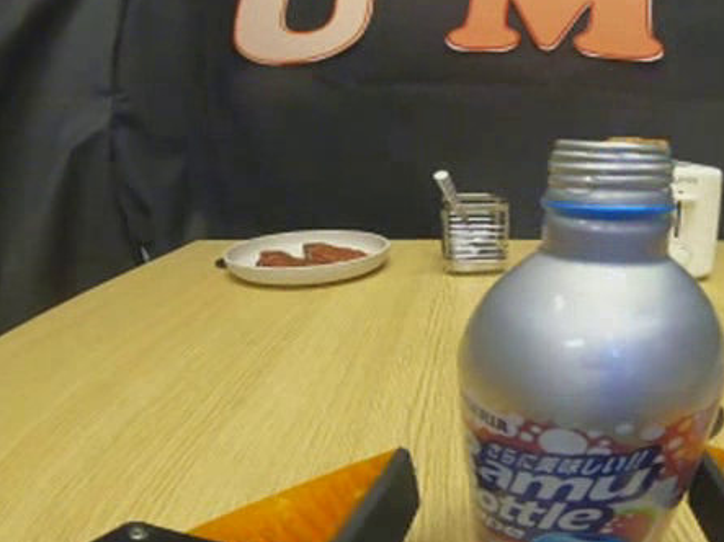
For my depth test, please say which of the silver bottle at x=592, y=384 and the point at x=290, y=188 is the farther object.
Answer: point at x=290, y=188
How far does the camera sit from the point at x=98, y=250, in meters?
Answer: 0.880
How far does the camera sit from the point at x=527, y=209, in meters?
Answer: 0.723
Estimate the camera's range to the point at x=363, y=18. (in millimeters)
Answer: 702
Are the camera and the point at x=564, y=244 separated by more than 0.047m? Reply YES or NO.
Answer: YES.
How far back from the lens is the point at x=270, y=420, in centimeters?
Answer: 28.1
